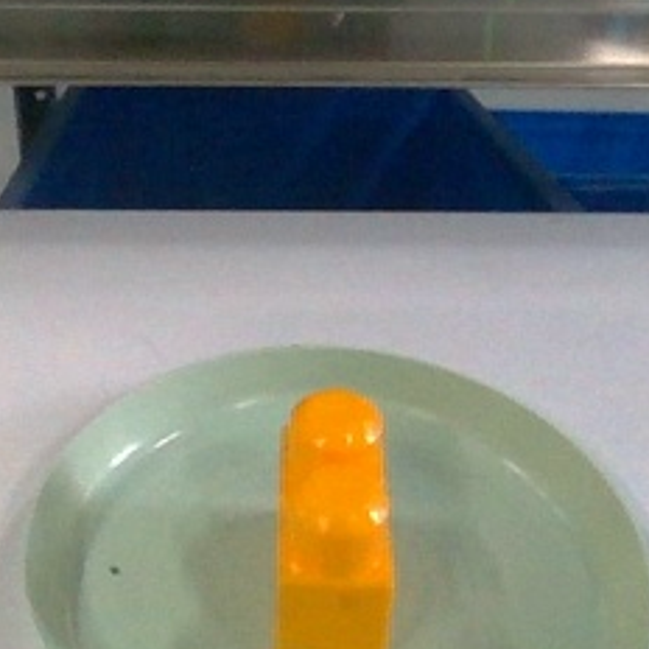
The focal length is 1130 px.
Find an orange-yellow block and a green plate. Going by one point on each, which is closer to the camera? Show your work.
Orange-yellow block: pixel (334, 544), depth ≈ 28.3 cm
Green plate: pixel (527, 577), depth ≈ 33.1 cm
Comparison: 28.3 < 33.1
Closer: orange-yellow block
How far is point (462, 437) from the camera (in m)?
0.380
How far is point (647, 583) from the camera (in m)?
0.312
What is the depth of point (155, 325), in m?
0.450
